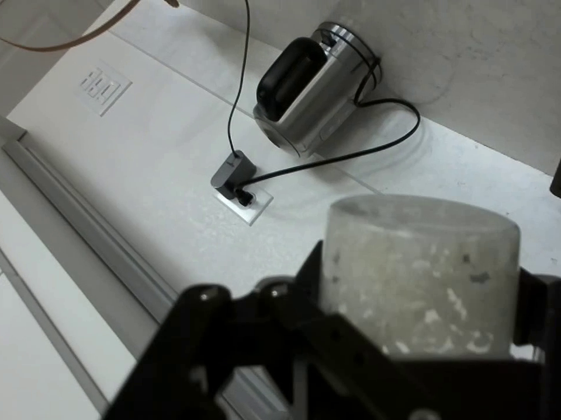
Question: the cup at (419, 285) vs the point at (323, 151), which is further away
Answer: The point at (323, 151)

Question: the point at (503, 247) vs the point at (125, 93), which is further away
Answer: The point at (125, 93)

Question: the point at (354, 292) vs the point at (69, 97), which is further away
Answer: The point at (69, 97)

Question: I'd like the distance from the camera to the point at (99, 355). Roughly is fine. Write numbers in words.
Answer: Forty-two centimetres

Question: depth from camera for the point at (113, 368)
Roughly is fine. Write numbers in words.
Answer: Forty-one centimetres

